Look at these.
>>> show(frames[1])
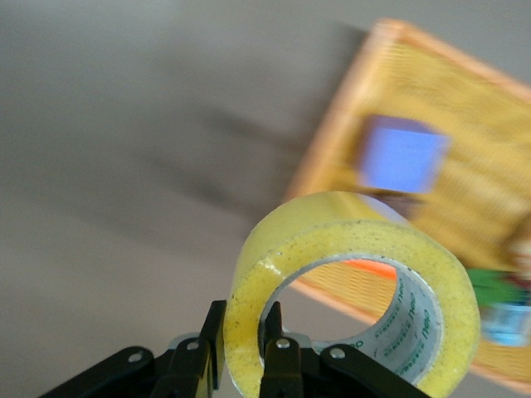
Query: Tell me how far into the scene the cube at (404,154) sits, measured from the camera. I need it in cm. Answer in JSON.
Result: {"answer_cm": 31.2}
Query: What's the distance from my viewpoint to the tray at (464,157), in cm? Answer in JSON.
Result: {"answer_cm": 36.5}
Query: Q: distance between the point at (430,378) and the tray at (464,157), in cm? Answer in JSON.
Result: {"answer_cm": 30.3}
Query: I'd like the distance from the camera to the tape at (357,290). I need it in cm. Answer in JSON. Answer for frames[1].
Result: {"answer_cm": 40.1}
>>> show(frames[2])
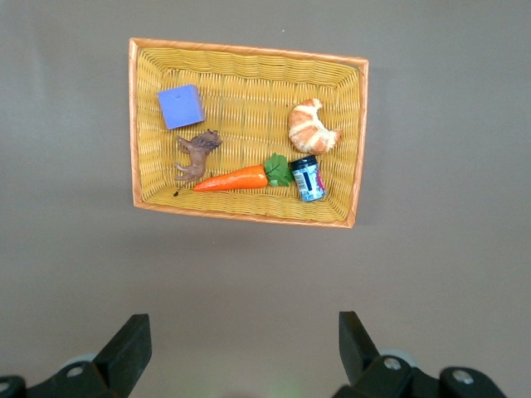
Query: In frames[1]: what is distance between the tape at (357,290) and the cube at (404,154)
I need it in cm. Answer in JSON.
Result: {"answer_cm": 18.3}
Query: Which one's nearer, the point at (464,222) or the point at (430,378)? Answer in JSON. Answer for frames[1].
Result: {"answer": "point at (430,378)"}
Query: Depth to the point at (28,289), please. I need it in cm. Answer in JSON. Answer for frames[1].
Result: {"answer_cm": 50.3}
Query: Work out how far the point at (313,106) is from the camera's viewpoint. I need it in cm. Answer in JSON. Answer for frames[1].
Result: {"answer_cm": 36.3}
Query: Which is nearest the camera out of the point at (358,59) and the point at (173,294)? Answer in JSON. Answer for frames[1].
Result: {"answer": "point at (358,59)"}
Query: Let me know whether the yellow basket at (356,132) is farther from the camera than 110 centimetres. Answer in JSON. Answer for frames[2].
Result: {"answer": false}
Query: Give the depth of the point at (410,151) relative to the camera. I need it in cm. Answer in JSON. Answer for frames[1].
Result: {"answer_cm": 31.0}
